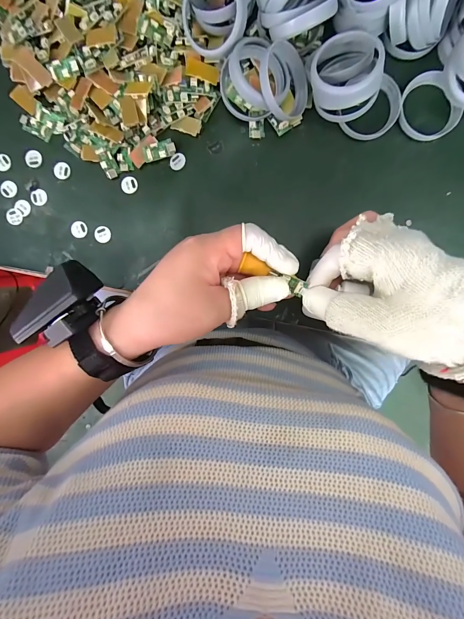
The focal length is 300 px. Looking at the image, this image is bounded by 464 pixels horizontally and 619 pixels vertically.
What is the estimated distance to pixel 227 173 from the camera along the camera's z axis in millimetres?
303

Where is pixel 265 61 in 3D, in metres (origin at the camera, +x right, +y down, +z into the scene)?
(0.028, -0.208, 0.251)

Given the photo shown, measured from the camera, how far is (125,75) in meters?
0.295

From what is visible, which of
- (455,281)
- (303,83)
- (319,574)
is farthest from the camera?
(303,83)

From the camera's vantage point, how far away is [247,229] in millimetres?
212

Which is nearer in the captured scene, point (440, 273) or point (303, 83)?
point (440, 273)

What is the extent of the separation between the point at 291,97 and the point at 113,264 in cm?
24.6

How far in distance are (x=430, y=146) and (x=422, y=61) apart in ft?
0.273

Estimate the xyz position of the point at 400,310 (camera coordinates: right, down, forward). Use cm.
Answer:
(10.7, 0.0, 18.9)

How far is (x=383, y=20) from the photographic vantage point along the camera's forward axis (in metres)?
0.268

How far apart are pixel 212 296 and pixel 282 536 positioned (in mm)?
146

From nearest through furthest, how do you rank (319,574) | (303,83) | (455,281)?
1. (319,574)
2. (455,281)
3. (303,83)

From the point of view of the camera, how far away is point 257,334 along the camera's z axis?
380mm

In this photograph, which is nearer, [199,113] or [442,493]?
[442,493]

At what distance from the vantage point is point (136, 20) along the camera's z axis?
0.943 feet

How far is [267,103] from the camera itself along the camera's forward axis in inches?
10.51

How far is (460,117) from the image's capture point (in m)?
0.289

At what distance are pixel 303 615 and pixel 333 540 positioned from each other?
1.41 inches

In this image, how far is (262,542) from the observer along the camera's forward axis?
0.525 ft

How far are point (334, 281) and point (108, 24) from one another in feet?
1.057

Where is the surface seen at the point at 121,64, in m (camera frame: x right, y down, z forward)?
(-0.106, -0.236, 0.287)

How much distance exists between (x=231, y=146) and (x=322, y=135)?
0.093 metres

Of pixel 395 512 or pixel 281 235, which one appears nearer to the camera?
pixel 395 512
